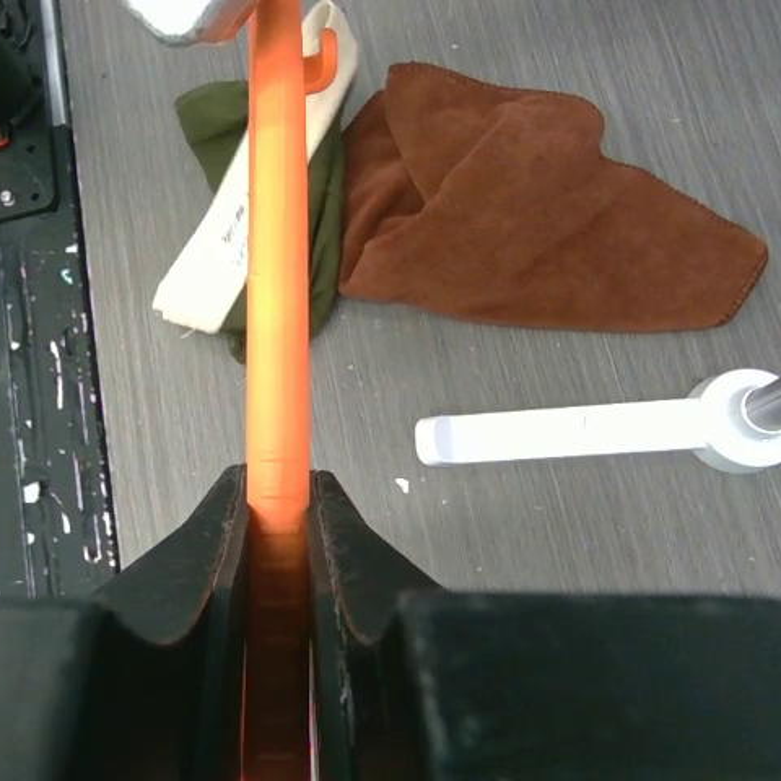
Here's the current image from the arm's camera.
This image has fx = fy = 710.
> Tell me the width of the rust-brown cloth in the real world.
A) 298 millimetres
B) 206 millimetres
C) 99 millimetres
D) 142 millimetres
D
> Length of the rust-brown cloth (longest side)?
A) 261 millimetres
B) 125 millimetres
A
